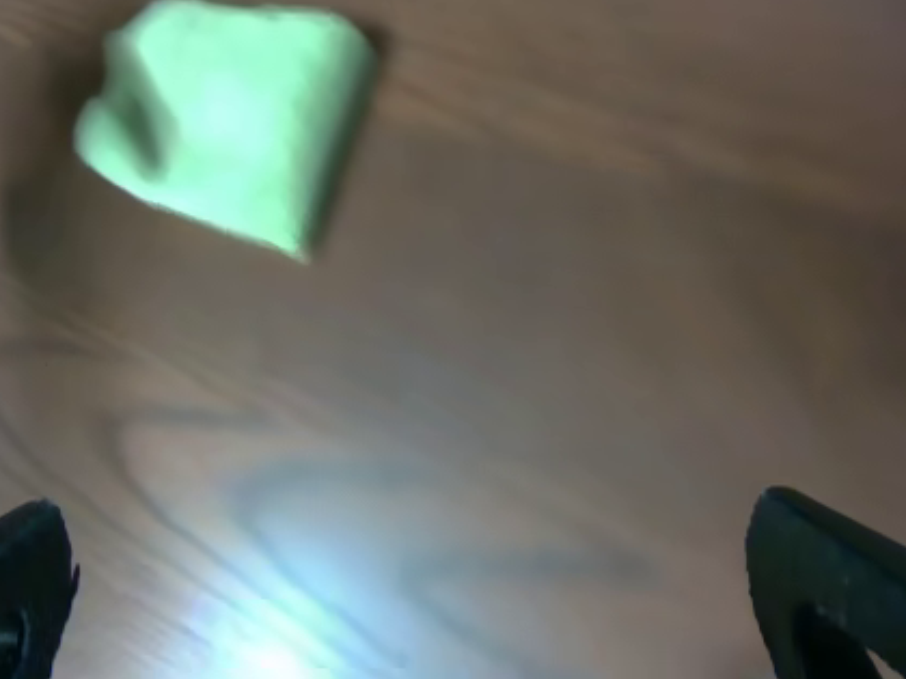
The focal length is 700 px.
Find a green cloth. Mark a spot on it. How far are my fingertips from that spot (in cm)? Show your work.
Where the fingertips would meet: at (391, 551), depth ≈ 9.5 cm
Green cloth: at (214, 123), depth ≈ 38.6 cm
Ahead = object depth − fingertip depth = 38.6 − 9.5 = 29.1 cm
Right of the fingertips ≈ -9.8 cm
Down from the fingertips ≈ -12.9 cm
Total distance = √(ahead² + right² + down²) = √(29.1² + (-9.8)² + (-12.9)²) = 33.3 cm
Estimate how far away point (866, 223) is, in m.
0.31
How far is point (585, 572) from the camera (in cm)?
30.4
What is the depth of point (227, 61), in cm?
38.8
